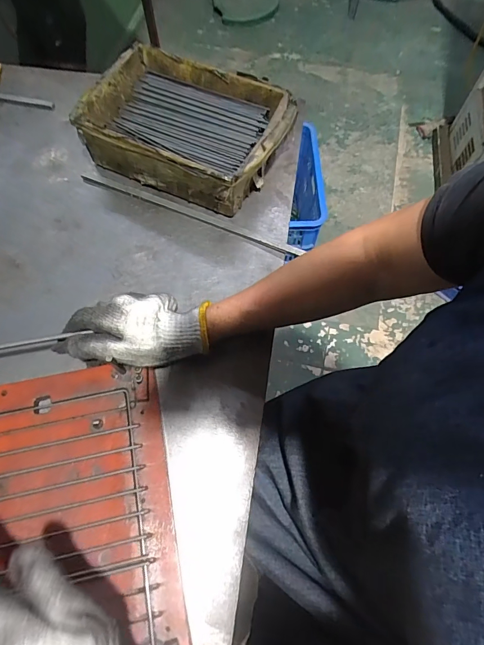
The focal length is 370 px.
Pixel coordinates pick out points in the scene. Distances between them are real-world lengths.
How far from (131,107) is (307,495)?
0.572m

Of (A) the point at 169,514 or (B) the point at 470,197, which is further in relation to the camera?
(A) the point at 169,514

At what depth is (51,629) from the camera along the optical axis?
0.825ft

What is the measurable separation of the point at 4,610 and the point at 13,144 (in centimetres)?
57.1

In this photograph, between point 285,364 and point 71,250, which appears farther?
point 285,364

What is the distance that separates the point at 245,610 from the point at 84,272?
897 mm

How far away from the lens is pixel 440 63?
5.409 feet

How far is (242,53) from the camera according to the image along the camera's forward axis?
167.2 cm

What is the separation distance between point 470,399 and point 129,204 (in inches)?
17.92

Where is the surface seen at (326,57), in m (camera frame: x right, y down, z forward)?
(0.395, -1.239, 1.723)

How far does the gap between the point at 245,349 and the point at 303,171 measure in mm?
1015

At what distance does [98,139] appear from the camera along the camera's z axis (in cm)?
46.7

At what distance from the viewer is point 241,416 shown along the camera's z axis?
15.82 inches

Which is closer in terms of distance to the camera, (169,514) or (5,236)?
(169,514)

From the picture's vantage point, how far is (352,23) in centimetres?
169.1

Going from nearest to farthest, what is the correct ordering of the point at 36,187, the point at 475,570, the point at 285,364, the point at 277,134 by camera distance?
1. the point at 475,570
2. the point at 277,134
3. the point at 36,187
4. the point at 285,364

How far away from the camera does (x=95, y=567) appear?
329 mm

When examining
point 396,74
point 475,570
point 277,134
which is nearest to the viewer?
point 475,570

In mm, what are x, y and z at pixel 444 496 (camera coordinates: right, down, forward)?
(117, 100, 213)

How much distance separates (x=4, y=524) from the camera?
0.337 m

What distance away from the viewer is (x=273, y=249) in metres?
0.477

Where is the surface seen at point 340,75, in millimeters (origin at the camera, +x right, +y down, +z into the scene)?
(447, -1120, 1671)

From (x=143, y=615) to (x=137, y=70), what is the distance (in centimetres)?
65.3
